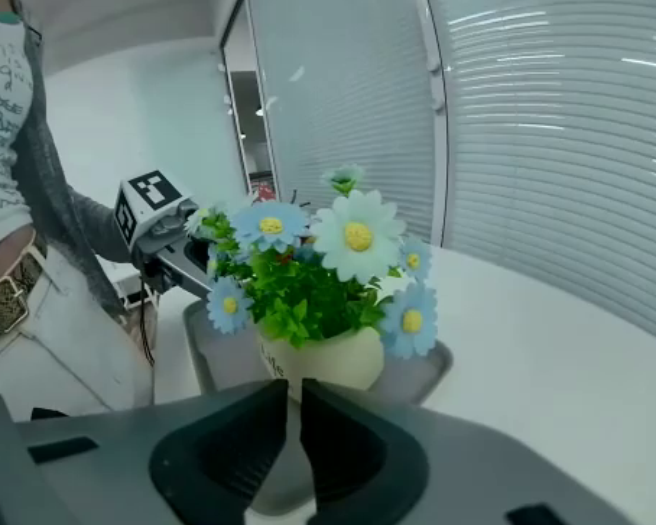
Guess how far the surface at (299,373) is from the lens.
About 5.9in from the camera.
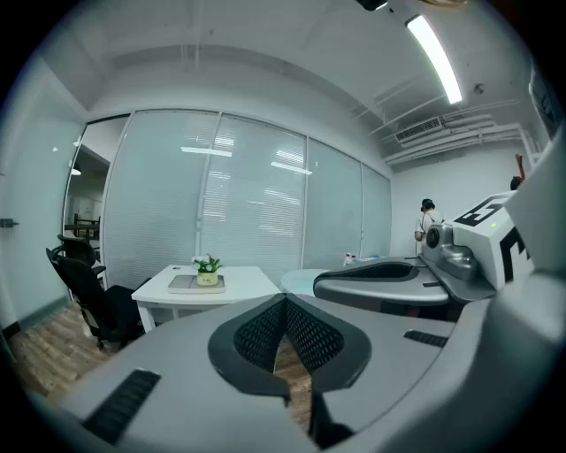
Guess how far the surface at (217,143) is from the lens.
About 45.7in from the camera.
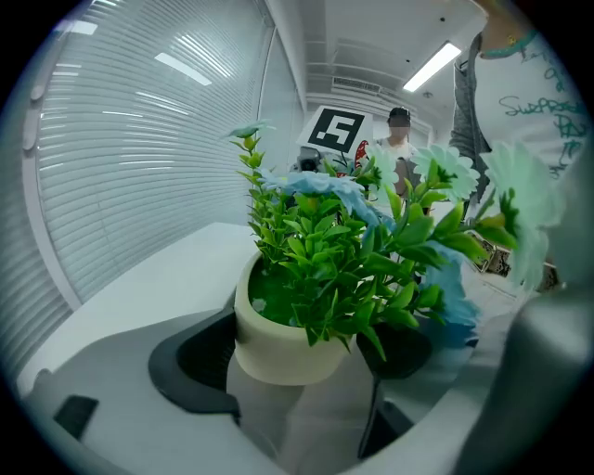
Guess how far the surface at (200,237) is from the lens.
About 16.6in from the camera.
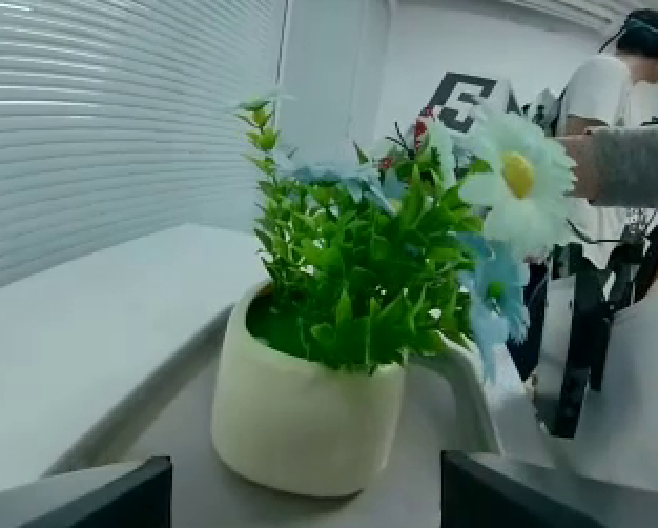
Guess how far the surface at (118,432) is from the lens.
About 5.7in from the camera.
